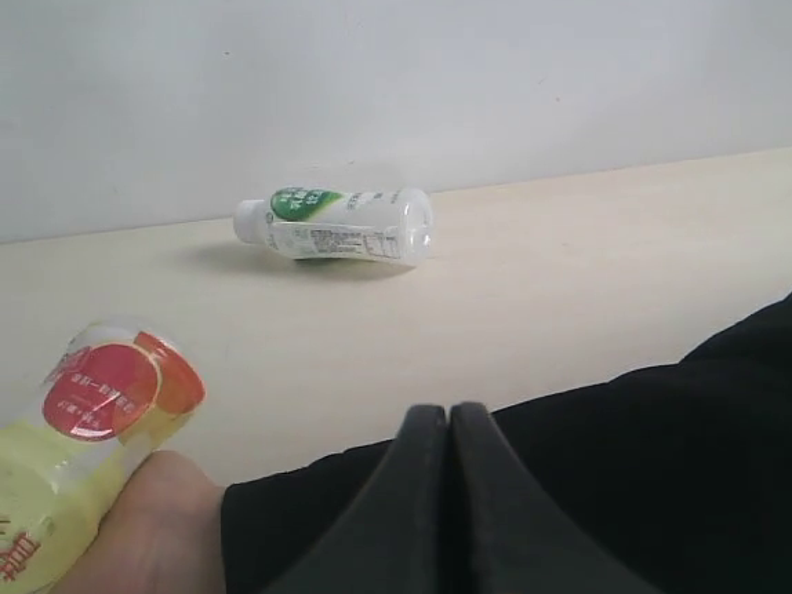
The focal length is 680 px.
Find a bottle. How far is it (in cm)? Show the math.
Location: (384, 226)
Endpoints: (332, 257), (333, 192)
Span in pixels = sqrt((333 - 332)**2 + (257 - 192)**2) = 65 px
Real span ~ 5.5 cm
Depth = focal length * real span / span in pixels = 680 * 5.5 / 65 = 57.5 cm
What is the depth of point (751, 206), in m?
0.588
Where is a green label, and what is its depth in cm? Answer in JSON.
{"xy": [295, 203], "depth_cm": 58.4}
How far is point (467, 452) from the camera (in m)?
0.097
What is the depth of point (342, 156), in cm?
68.2
